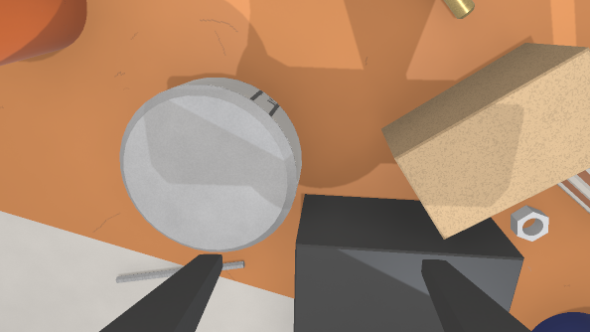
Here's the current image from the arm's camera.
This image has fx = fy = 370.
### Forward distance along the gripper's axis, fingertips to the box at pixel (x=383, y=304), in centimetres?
The box at pixel (x=383, y=304): 5.1 centimetres.

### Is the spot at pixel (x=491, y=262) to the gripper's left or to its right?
I'd say right.

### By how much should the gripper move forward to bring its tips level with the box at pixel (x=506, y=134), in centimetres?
Around 4.9 centimetres forward.

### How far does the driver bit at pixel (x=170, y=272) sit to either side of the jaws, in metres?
It comes to 0.095 metres to the left.

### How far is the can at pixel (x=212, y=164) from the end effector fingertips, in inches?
Distance is 3.3 inches.

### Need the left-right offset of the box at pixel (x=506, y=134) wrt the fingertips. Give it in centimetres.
7.1 centimetres to the right, approximately.

